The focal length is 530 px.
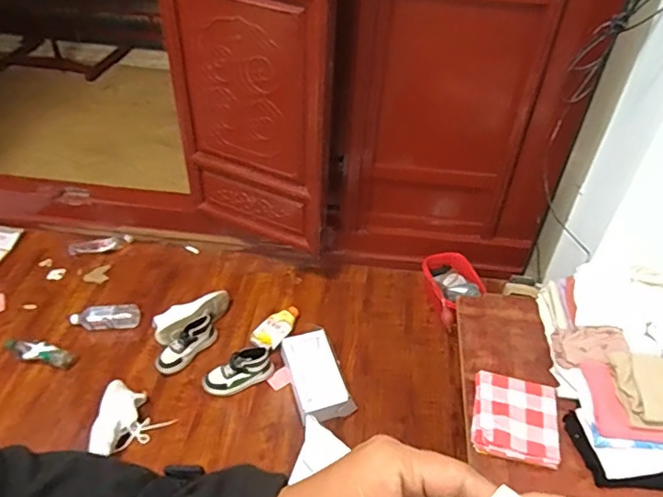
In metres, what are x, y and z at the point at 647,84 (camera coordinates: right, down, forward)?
(0.752, -0.389, 1.222)

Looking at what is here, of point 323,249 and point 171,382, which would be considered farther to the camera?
point 323,249

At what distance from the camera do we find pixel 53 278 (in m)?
1.939

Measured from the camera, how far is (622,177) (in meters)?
1.317

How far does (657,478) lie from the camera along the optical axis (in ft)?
3.482

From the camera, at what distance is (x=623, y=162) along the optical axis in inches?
51.83

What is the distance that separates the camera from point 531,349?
53.43 inches

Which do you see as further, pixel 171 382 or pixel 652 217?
pixel 171 382

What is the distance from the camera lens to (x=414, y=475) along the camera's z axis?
0.256 m

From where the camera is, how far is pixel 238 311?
1820 millimetres

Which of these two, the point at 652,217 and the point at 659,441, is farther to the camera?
the point at 652,217

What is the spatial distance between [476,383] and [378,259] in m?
0.781

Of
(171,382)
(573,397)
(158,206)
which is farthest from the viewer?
(158,206)

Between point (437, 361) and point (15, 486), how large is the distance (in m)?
1.525

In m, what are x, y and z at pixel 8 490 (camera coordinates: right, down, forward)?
(-0.161, 0.121, 0.278)

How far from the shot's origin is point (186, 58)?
4.797 ft

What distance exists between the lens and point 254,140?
1609mm

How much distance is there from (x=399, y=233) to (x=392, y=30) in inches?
27.79

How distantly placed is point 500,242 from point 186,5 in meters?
1.195

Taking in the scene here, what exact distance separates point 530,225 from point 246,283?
996 millimetres

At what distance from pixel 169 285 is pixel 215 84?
0.760m

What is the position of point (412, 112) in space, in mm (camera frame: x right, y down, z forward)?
(256, -430, 1674)

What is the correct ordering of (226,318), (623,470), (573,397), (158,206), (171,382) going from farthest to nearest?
(158,206) → (226,318) → (171,382) → (573,397) → (623,470)
